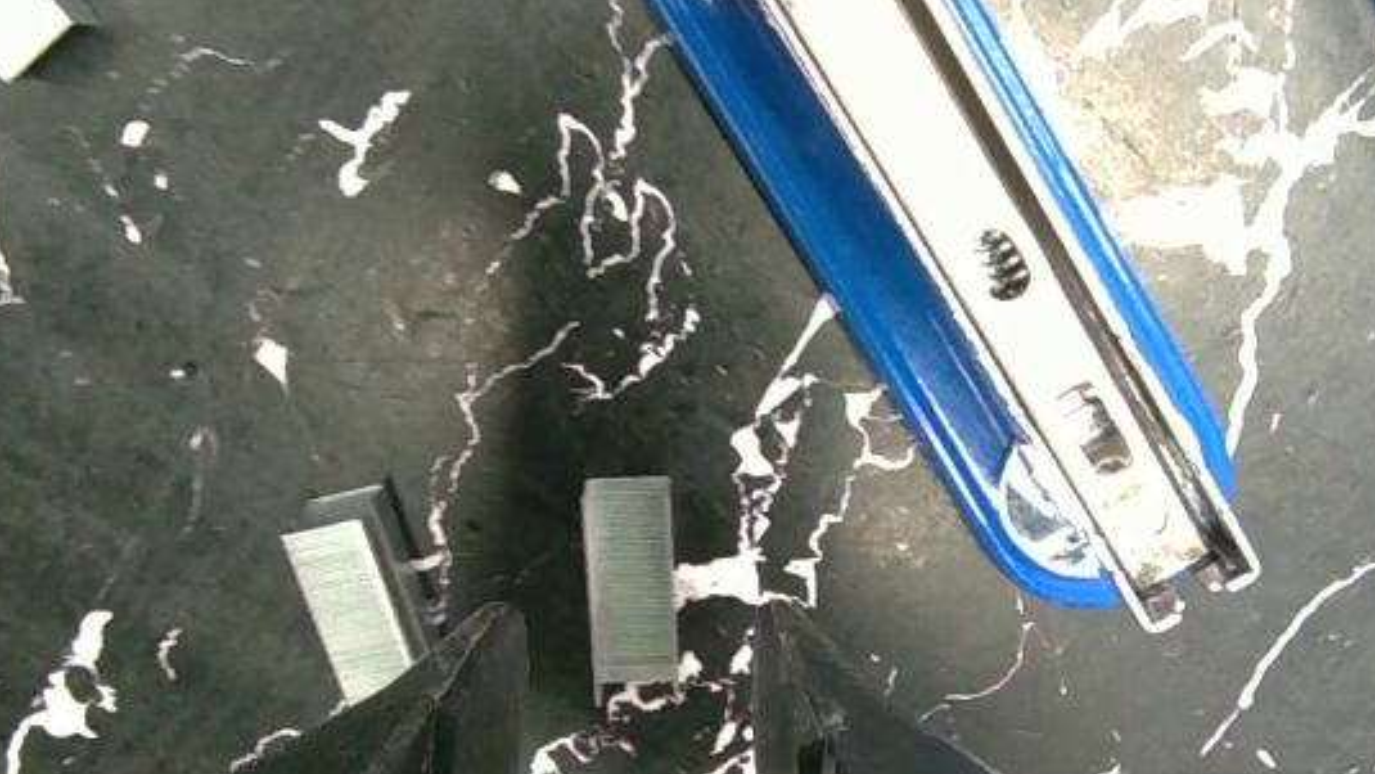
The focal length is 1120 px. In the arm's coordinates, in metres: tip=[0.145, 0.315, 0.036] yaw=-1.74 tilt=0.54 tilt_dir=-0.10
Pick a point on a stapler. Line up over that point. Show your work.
Stapler: pixel (821, 11)
Going straight down, the gripper lands at: (644, 562)
Error right in the picture ≈ 0.023 m
Error up in the picture ≈ 0.076 m
Picture right, in the arm's axes = (cos(yaw), sin(yaw)) = (cos(-1.74), sin(-1.74)) = (-0.168, -0.986)
Picture up, in the arm's axes = (-sin(yaw), cos(yaw)) = (0.986, -0.168)
Move = error right × picture right + error up × picture up = 0.023 × (-0.168, -0.986) + 0.076 × (0.986, -0.168) = (0.071, -0.035) m
New position = tip + move = (0.145, 0.315) + (0.071, -0.035) = (0.216, 0.280) m
Length of the move = √(0.071² + (-0.035)²) = 0.079 m
Lined up to begin with (within 0.02 m)? 0.079 ≥ 0.02, so no
